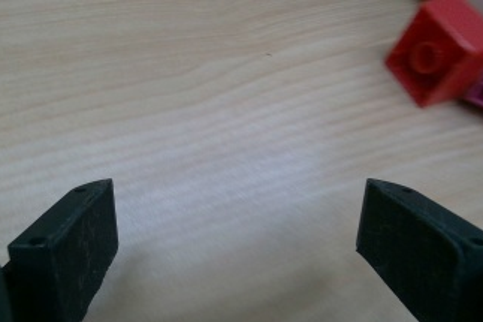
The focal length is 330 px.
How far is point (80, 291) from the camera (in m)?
0.069
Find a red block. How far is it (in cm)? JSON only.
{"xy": [452, 44], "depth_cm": 12.7}
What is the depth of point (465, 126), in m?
0.144
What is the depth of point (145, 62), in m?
0.154
